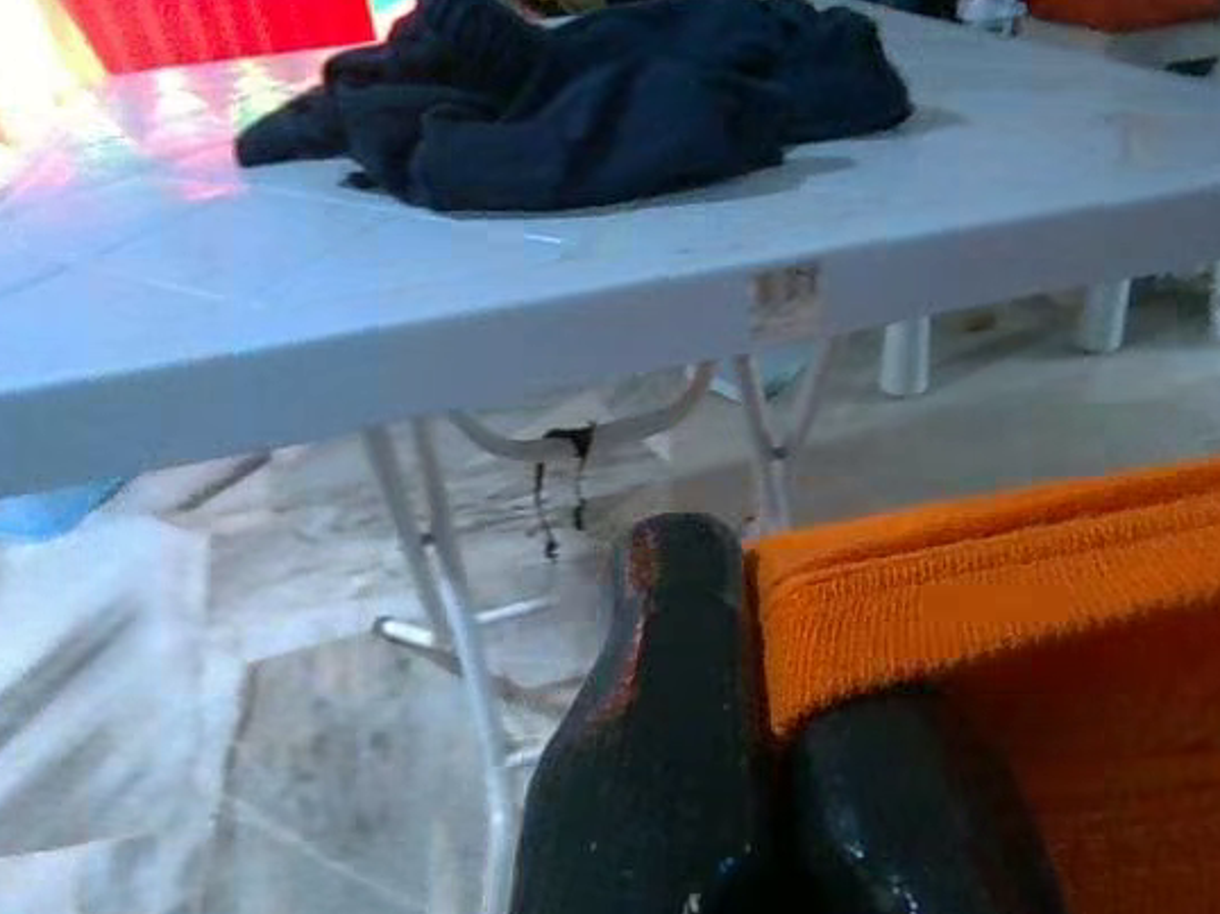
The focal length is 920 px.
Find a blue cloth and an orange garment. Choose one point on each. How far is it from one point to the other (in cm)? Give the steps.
Blue cloth: pixel (479, 109), depth ≈ 45.2 cm
Orange garment: pixel (1110, 624), depth ≈ 6.8 cm
Gap in the image plane ≈ 24.4 cm
Depth gap = 45.2 - 6.8 = 38.4 cm
Total distance = √(gap in the image plane² + depth gap²) = √(24.4² + 38.4²) = 45.5 cm
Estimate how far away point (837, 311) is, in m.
0.401
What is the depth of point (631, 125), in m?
0.434
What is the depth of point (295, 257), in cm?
40.9
